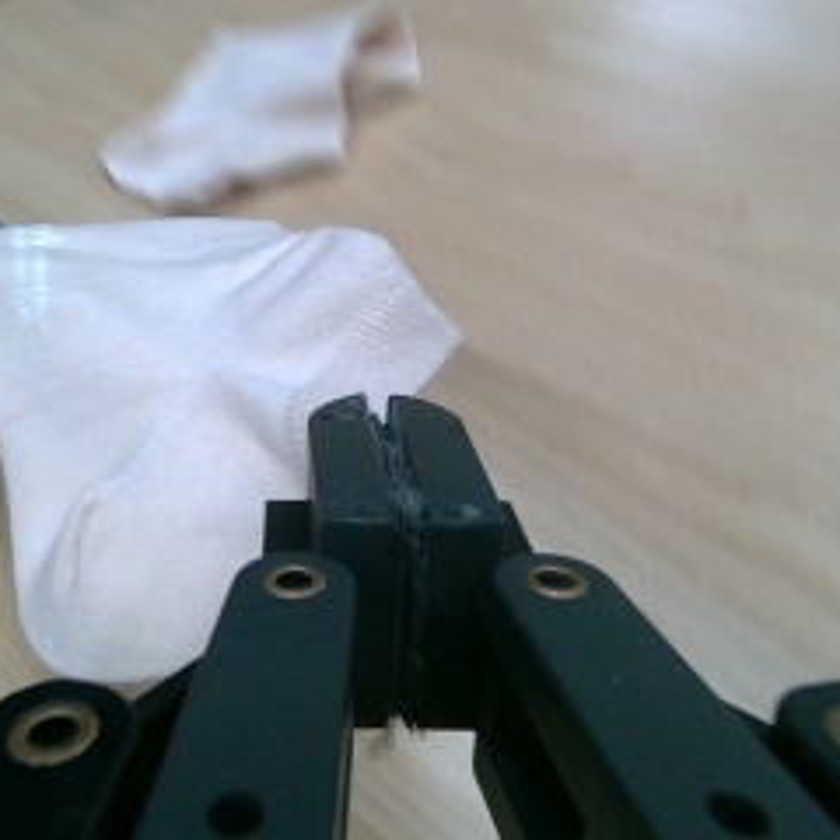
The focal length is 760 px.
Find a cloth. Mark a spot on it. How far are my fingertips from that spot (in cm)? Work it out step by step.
Where the fingertips would meet: pixel (377, 463), depth ≈ 11.2 cm
Cloth: pixel (250, 124), depth ≈ 29.2 cm
Ahead = object depth − fingertip depth = 29.2 − 11.2 = 18.0 cm
Right of the fingertips ≈ -3.5 cm
Down from the fingertips ≈ -12.0 cm
Distance = √(ahead² + right² + down²) = √(18.0² + (-3.5)² + (-12.0)²) = 21.9 cm
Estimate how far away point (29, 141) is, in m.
0.33
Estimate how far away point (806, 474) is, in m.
0.18
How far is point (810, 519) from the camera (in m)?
0.17
